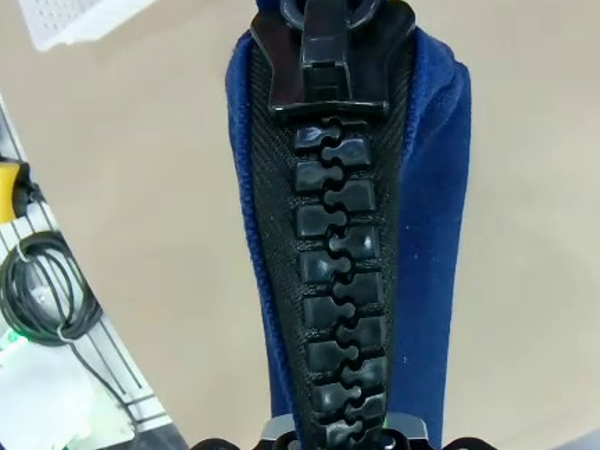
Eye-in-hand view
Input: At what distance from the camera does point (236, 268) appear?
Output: Looks like 41.5 cm.
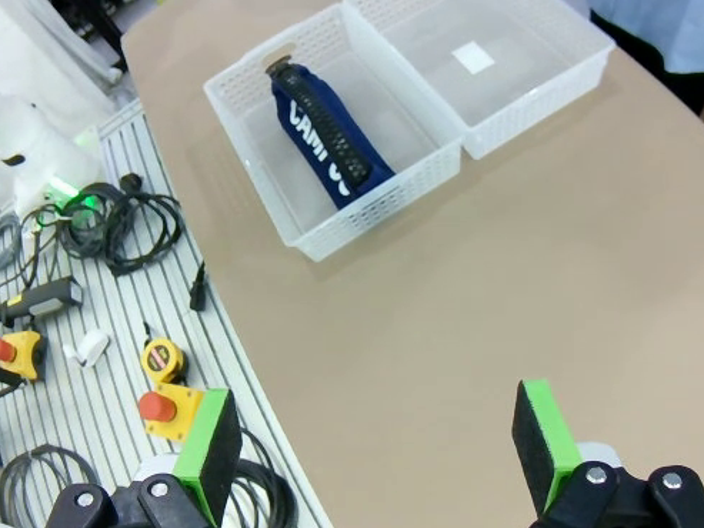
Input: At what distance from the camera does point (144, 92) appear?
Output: Looks like 78.8 cm.
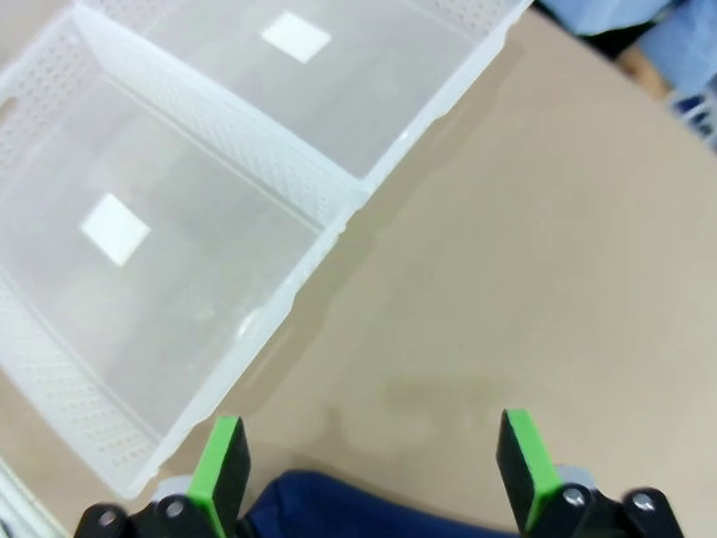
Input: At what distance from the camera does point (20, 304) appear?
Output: Looks like 30.3 cm.
